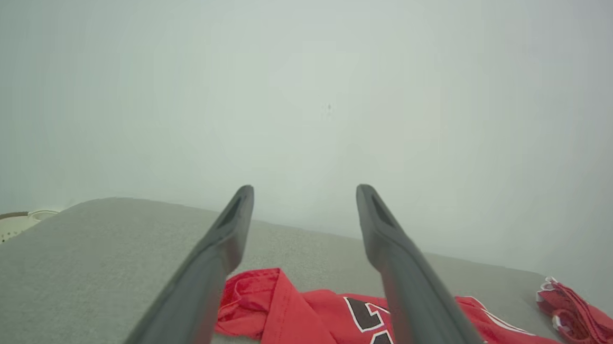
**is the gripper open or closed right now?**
the gripper is open, with a gap between its two fingers.

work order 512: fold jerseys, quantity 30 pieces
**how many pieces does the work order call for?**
the work order calls for 30 pieces.

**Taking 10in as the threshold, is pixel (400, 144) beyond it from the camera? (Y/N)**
Y

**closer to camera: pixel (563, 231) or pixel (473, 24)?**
Pixel (473, 24)

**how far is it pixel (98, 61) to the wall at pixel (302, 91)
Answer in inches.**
18.4in

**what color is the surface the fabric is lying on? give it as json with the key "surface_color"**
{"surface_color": "gray"}

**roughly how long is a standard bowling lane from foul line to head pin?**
about 60 feet

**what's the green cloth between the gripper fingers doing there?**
that cloth is red, not green

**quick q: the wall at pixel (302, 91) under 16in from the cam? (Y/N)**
N

